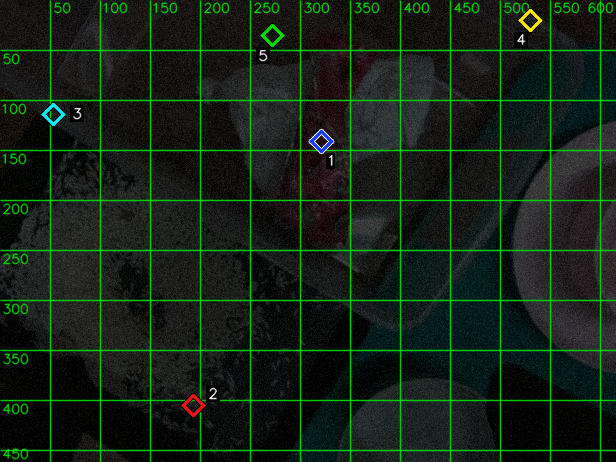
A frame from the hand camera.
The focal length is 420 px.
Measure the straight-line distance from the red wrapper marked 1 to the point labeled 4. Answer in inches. Approx. 5.0 inches
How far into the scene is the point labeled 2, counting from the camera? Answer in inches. Approx. 12.6 inches
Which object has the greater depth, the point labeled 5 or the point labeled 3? The point labeled 5
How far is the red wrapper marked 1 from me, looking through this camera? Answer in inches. Approx. 10.2 inches
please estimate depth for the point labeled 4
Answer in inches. Approx. 8.7 inches
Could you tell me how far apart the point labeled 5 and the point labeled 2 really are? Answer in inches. Approx. 11.5 inches
